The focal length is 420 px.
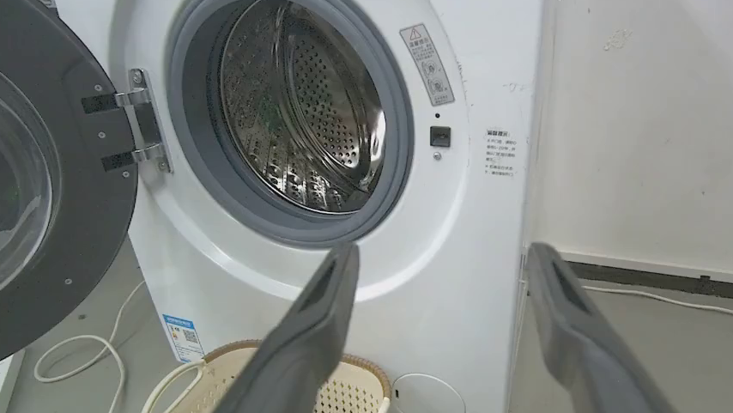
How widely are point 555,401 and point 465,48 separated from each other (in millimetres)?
606

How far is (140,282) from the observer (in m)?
1.180

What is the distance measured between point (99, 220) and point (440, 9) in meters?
0.500

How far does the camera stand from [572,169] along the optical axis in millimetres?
896

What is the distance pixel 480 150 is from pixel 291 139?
0.453 metres

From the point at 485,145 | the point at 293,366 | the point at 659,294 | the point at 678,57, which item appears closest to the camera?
the point at 293,366

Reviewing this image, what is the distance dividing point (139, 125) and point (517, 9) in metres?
0.509

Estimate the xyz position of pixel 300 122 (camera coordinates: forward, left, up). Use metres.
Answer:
(0.809, 0.118, 0.154)

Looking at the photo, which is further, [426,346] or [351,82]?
[351,82]

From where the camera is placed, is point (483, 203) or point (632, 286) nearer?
point (483, 203)

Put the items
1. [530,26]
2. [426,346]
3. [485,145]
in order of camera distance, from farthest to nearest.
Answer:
[426,346] → [485,145] → [530,26]

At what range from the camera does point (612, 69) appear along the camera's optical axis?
787 mm

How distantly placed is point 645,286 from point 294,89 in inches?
35.18

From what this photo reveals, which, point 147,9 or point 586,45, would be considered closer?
point 147,9

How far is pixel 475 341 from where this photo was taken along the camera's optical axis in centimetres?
51.8

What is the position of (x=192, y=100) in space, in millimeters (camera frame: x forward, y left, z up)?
(607, 228, 140)

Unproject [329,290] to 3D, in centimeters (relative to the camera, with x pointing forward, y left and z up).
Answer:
(9.5, 0.8, -1.9)

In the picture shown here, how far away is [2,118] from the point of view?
0.506 m

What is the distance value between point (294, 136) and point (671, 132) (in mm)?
745

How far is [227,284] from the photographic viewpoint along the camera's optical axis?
67.2 cm

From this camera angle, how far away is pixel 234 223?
0.641m

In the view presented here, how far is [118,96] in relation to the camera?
58.5 centimetres

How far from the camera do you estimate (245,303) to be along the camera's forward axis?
0.674 meters
